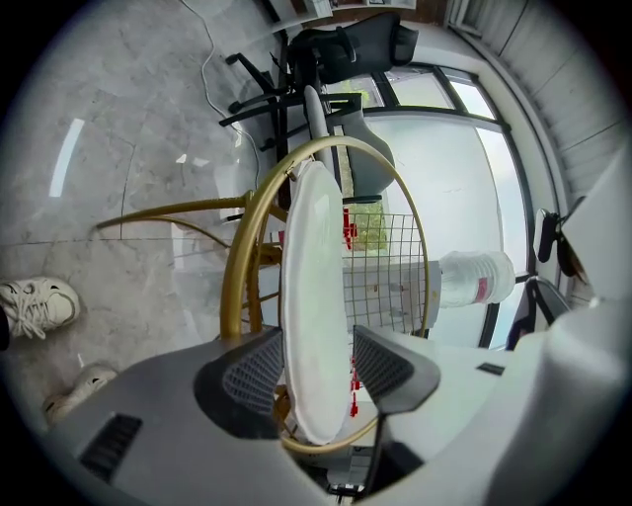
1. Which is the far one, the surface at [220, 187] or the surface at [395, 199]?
the surface at [395, 199]
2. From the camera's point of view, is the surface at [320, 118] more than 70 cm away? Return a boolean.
false
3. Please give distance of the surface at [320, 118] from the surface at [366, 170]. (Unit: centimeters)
43.4 cm
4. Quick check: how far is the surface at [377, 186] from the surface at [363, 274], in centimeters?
48.8 cm
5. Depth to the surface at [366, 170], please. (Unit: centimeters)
71.3 cm
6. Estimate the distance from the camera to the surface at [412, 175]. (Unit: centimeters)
104.9 cm
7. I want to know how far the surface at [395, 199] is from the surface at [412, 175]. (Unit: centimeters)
27.1 cm
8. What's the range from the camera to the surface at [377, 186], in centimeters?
70.9 cm
